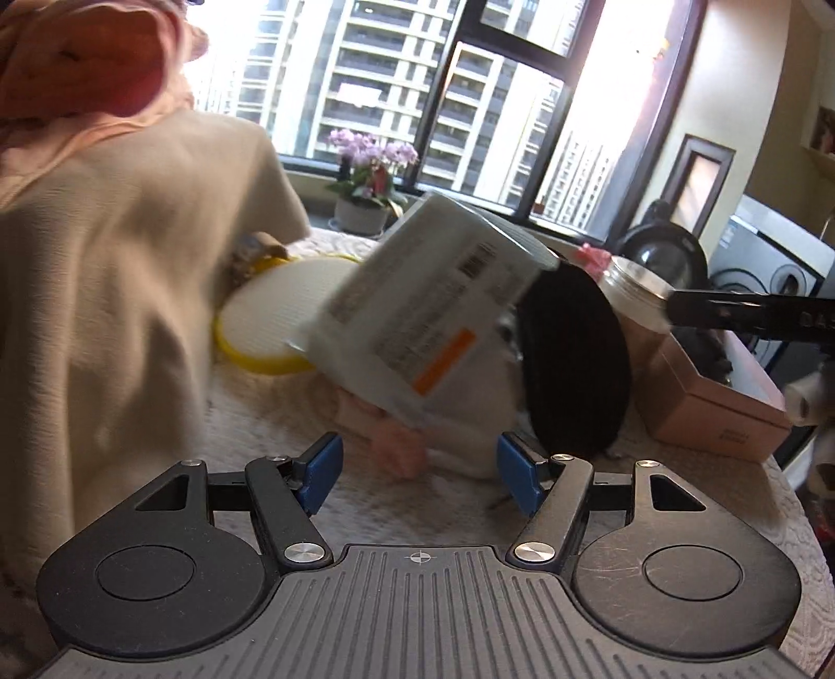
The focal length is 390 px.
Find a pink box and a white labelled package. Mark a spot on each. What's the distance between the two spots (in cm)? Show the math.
Pink box: pixel (685, 409), depth ≈ 25.2 cm
White labelled package: pixel (398, 328), depth ≈ 19.3 cm
Difference across the image ≈ 22.8 cm
Depth difference = 25.2 - 19.3 = 5.9 cm
Straight-line distance = √(difference across the image² + depth difference²) = √(22.8² + 5.9²) = 23.6 cm
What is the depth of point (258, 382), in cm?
21.9
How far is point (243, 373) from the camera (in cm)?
22.0
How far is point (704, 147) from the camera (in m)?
1.532
